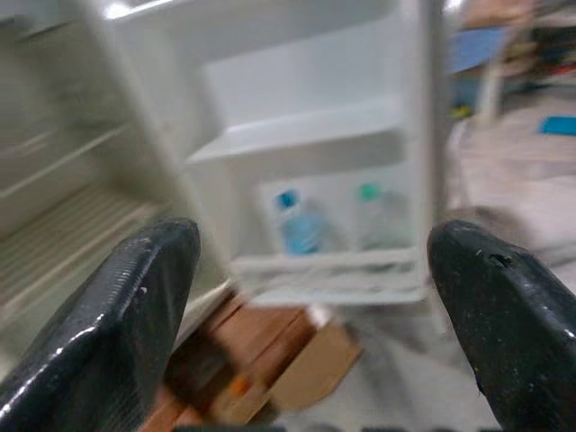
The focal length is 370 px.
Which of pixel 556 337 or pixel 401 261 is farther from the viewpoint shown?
pixel 401 261

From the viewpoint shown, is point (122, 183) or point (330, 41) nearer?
point (330, 41)

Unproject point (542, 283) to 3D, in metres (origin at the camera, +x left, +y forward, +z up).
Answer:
(-0.045, 0.065, -0.012)

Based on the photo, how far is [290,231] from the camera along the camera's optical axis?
1.956ft

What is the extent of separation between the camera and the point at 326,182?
557 mm

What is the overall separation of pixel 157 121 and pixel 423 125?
13.29 inches

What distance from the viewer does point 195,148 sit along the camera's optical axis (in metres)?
0.530

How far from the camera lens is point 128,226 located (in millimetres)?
716

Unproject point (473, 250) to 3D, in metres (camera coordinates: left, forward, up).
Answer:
(-0.039, 0.078, -0.007)

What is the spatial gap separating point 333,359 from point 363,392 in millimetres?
100

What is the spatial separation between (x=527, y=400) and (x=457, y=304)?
0.025 m

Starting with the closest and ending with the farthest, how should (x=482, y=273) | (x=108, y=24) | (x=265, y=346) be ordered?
(x=482, y=273) < (x=108, y=24) < (x=265, y=346)

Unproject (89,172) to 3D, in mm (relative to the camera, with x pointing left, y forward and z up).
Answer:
(470, 837, 104)

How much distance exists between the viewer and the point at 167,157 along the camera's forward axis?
0.501 metres

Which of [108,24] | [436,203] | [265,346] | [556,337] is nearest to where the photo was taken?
[556,337]

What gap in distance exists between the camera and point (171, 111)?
49.5cm

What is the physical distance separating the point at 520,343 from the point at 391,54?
437 millimetres

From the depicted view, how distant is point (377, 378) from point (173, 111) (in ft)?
2.429

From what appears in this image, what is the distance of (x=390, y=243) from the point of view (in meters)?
0.589

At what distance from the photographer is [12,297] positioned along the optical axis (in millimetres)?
586

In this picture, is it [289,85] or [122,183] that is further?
[122,183]

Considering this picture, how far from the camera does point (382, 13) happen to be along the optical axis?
40.8cm

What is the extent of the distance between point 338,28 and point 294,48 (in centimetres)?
5.9
